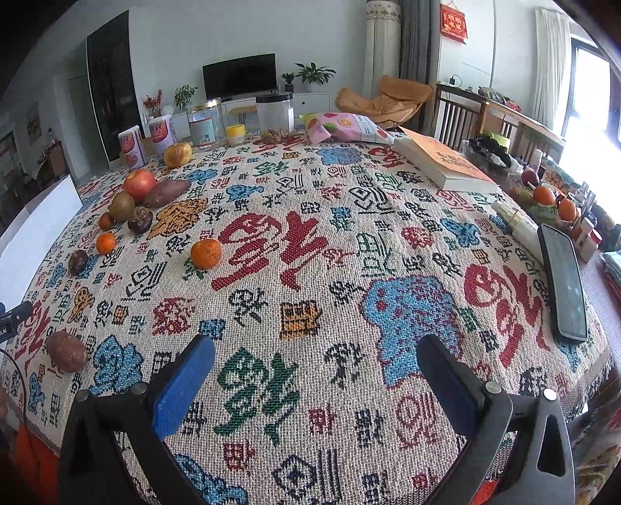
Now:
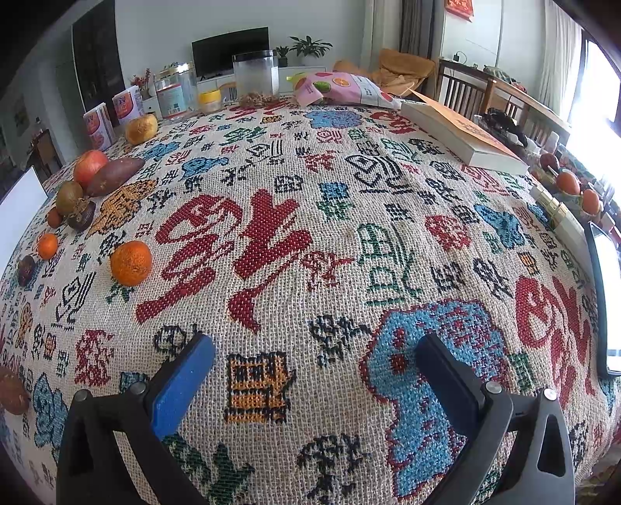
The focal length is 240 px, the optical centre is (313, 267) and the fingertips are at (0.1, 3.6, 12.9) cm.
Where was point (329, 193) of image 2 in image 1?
[338, 214]
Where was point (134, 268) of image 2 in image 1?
[212, 255]
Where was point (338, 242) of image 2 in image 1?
[344, 244]
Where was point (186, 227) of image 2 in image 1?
[242, 233]
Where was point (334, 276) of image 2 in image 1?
[342, 262]
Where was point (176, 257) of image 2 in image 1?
[238, 251]
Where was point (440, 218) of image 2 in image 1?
[412, 229]
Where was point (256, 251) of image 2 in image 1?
[293, 249]
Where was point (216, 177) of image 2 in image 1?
[259, 201]
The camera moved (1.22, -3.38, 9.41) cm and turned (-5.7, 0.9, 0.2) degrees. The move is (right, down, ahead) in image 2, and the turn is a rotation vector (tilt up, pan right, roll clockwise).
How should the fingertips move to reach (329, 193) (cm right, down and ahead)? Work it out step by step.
Same point in image 1: (338, 214)
Lens distortion: small
With the camera's turn undone = (338, 214) rotated by (5.7, -0.9, -0.2) degrees = (335, 188)
Shift in x = 335 - 329 = 6 px, too small to triangulate
Depth ≈ 18.9 cm
Right of the camera ≈ 1.3 cm
Down from the camera ≈ -6.1 cm
Offset = (right, down, depth) - fingertips = (1.3, -6.1, 18.9) - (0.1, 3.6, 12.9) = (1.2, -9.7, 6.0) cm
Between the fingers? no
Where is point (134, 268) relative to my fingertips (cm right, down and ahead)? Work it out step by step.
Same point in image 1: (212, 255)
Lens distortion: too large to triangulate
Depth ≈ 12.4 cm
Right of the camera ≈ -11.7 cm
Down from the camera ≈ 0.0 cm
Offset = (right, down, depth) - fingertips = (-11.7, 0.0, 12.4) - (0.1, 3.6, 12.9) = (-11.8, -3.6, -0.5) cm
Between the fingers? no
